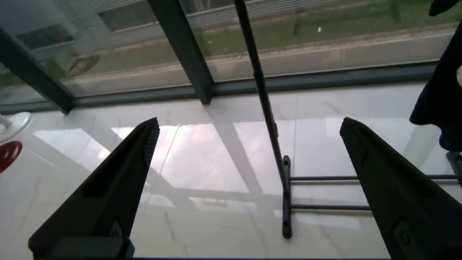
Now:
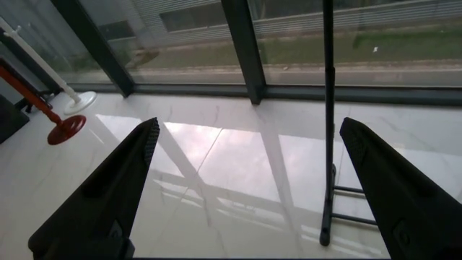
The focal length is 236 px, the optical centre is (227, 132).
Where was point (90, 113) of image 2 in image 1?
[27, 137]
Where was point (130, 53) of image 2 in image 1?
[62, 62]
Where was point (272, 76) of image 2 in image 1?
[219, 72]
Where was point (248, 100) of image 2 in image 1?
[198, 100]
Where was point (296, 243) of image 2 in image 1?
[261, 241]
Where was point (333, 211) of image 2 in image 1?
[292, 203]
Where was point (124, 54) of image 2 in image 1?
[53, 64]
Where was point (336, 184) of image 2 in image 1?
[291, 175]
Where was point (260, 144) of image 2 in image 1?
[215, 145]
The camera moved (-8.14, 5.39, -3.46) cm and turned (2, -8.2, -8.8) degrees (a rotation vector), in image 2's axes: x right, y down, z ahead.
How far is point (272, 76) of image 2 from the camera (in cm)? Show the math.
Match in image 1: (219, 72)
Lens distortion: small
With the camera's turn undone = (219, 72) rotated by (-2, 8.2, 8.8) degrees = (261, 82)
Parallax in x = 261 - 272 = -11 px
Pixels from centre = 261 - 227 = 34 px
Depth = (focal length × move right - pixels from centre × move ahead) / parallax = (236 × (-8.14) - 34 × (-3.46)) / (-11) = (-1921.04 - (-117.64)) / (-11) = -1803.4 / (-11) = 163.9 cm
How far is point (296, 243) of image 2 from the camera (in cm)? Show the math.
Match in image 1: (261, 241)
Lens distortion: small
With the camera's turn undone = (261, 241) rotated by (-2, 8.2, 8.8) degrees = (278, 261)
Parallax in x = 278 - 296 = -18 px
Pixels from centre = 278 - 227 = 51 px
Depth = (focal length × move right - pixels from centre × move ahead) / parallax = (236 × (-8.14) - 51 × (-3.46)) / (-18) = (-1921.04 - (-176.46)) / (-18) = -1744.58 / (-18) = 96.9 cm
